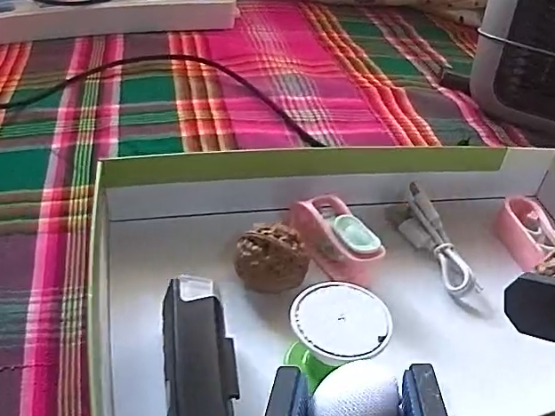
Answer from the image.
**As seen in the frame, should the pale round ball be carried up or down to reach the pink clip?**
up

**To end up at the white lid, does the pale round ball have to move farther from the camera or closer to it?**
farther

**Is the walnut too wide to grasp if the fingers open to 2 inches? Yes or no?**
No

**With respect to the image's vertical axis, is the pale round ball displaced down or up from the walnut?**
down

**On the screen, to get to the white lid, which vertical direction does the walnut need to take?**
down

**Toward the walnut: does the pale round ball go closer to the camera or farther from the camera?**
farther

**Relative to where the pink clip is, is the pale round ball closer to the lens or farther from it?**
closer

